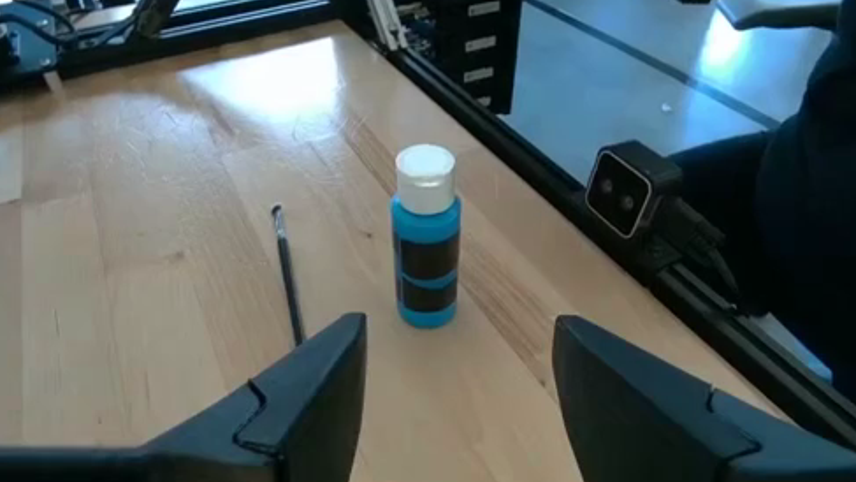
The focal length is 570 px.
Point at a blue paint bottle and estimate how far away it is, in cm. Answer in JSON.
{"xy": [426, 201], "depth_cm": 25.7}
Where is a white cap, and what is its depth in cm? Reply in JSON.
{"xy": [426, 162], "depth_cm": 25.6}
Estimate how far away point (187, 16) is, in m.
0.60
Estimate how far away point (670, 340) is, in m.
0.30
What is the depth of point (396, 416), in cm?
27.3
